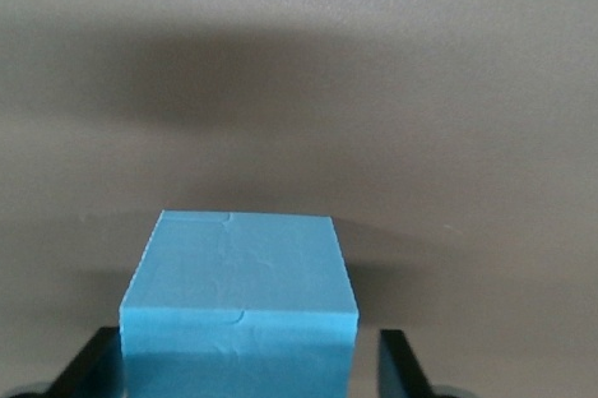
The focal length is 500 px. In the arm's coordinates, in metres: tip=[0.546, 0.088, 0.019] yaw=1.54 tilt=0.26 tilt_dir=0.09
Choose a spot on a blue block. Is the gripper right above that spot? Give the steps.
Blue block: at (237, 356)
Spot straight below the gripper: (252, 344)
Offset right in the image ~ -0.002 m
Offset up in the image ~ 0.024 m (measured parallel to the ground, though from here the point appears below the landing spot)
Image right, in the arm's axes = (cos(yaw), sin(yaw)) = (cos(1.54), sin(1.54)) = (0.031, 1.000)
Image up, in the arm's axes = (-sin(yaw), cos(yaw)) = (-1.000, 0.031)
Move = offset right * image right + offset up * image up = -0.002 * (0.031, 1.000) + 0.024 * (-1.000, 0.031) = (-0.024, -0.001) m
Target = tip + move = (0.546, 0.088) + (-0.024, -0.001) = (0.522, 0.087) m
Distance to move = sqrt((-0.024)**2 + (-0.001)**2) = 0.024 m
Lined up (within 0.02 m)? 0.024 >= 0.02, so no
